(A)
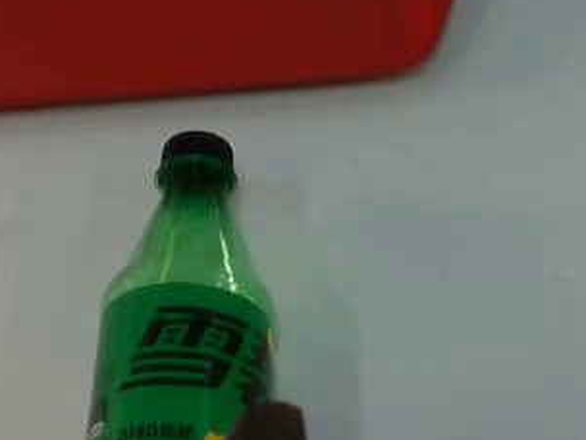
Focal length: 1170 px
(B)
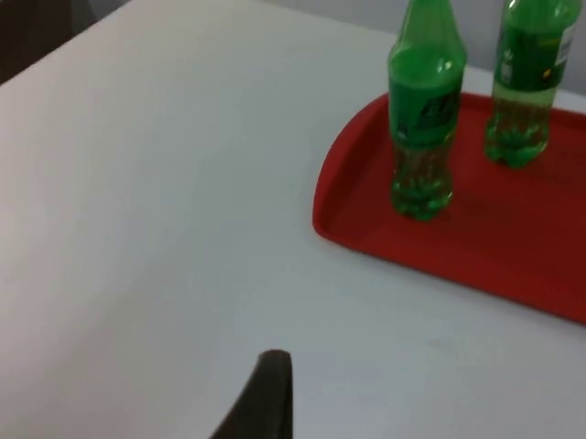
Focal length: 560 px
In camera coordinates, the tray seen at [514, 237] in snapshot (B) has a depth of 524 mm.
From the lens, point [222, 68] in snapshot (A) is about 535 mm away.
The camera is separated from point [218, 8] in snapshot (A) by 559 mm.
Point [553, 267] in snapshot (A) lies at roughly 458 mm from the camera.
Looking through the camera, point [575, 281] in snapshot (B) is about 484 mm away.
